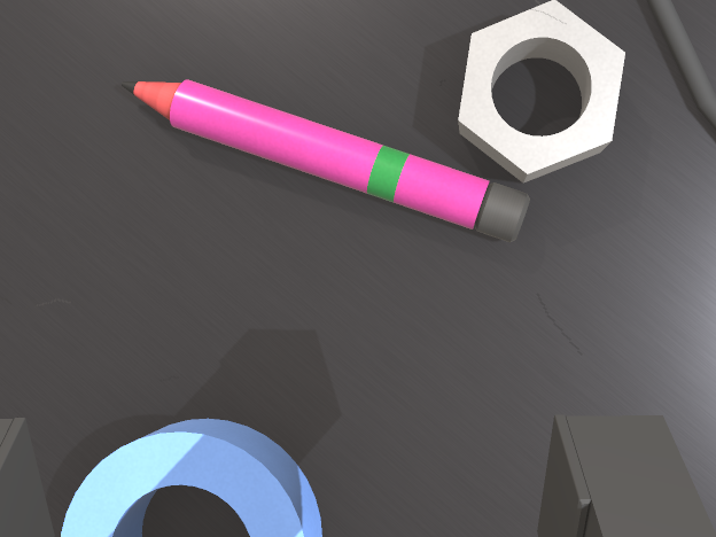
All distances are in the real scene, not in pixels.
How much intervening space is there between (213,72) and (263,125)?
0.024 meters

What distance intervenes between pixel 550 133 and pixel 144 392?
0.113m

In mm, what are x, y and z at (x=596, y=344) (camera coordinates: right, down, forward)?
(54, 17, 200)

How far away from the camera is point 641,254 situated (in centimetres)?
19.9

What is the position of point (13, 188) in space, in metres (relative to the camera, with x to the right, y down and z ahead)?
(-0.084, -0.019, 0.218)

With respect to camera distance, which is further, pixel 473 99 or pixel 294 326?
pixel 294 326

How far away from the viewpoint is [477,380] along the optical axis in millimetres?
203

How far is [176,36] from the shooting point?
214 millimetres

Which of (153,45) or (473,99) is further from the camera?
(153,45)

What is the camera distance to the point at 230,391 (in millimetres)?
211

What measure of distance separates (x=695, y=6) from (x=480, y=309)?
3.28 inches

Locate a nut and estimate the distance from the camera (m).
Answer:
(557, 45), 0.189 m

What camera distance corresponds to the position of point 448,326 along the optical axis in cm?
20.4

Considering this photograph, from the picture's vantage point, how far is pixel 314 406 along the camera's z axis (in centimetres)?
20.8

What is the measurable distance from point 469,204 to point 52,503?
122 mm

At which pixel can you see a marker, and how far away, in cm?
[337,156], 19.7 cm

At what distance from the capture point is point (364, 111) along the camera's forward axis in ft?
0.681

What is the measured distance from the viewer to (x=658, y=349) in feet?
0.649
